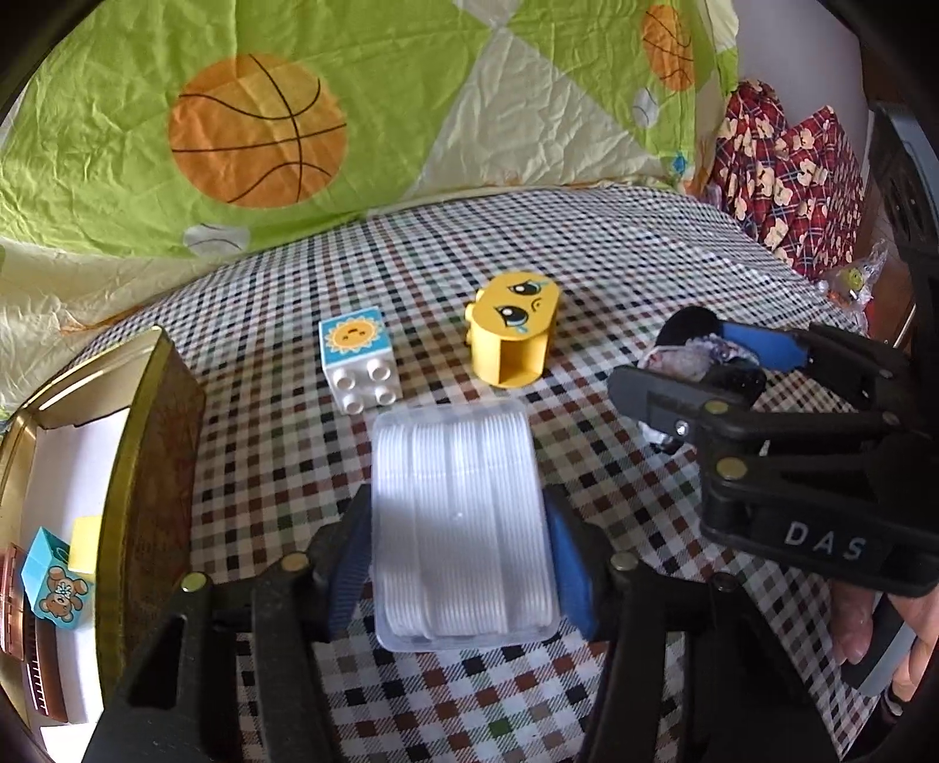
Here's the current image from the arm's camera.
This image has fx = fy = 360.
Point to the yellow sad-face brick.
<514, 338>
